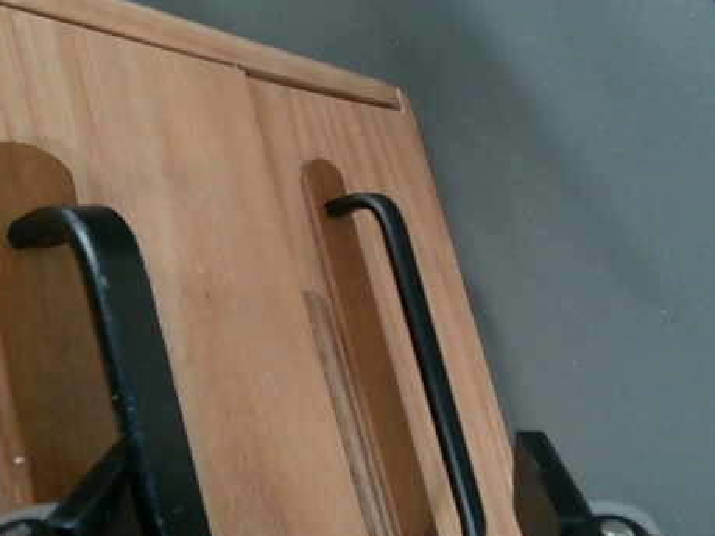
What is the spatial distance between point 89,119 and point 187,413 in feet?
0.31

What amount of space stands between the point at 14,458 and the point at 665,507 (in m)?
0.33

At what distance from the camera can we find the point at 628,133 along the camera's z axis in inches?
12.60

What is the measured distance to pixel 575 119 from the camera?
333 millimetres

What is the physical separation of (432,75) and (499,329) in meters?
0.17

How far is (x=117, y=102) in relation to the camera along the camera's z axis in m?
0.19

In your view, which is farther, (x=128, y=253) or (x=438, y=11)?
(x=438, y=11)

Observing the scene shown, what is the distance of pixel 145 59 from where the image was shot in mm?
207

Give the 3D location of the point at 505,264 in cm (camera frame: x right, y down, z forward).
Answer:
(9.0, -0.3, 36.6)

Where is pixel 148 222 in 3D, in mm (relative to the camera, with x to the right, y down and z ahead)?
(-66, -15, 191)

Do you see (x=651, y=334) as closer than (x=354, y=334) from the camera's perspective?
No

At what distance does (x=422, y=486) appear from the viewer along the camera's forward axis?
0.28m

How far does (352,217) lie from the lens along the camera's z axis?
28.5 centimetres

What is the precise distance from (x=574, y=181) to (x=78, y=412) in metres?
0.28

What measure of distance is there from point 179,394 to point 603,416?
0.846 feet

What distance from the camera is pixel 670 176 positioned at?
312mm

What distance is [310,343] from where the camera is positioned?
24.1 cm

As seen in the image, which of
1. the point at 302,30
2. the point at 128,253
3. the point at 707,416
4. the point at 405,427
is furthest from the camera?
the point at 302,30

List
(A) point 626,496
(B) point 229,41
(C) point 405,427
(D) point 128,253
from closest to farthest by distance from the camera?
(D) point 128,253 < (B) point 229,41 < (C) point 405,427 < (A) point 626,496

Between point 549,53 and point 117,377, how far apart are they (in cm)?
29.6

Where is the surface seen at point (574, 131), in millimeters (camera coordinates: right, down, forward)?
(123, -78, 335)

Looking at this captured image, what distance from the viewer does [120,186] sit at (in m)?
0.18

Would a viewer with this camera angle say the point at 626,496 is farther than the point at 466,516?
Yes
